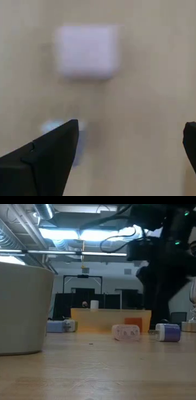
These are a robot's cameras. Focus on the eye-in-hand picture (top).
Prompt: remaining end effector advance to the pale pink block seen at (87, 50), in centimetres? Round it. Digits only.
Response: 4

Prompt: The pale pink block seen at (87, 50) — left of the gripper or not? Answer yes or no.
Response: yes

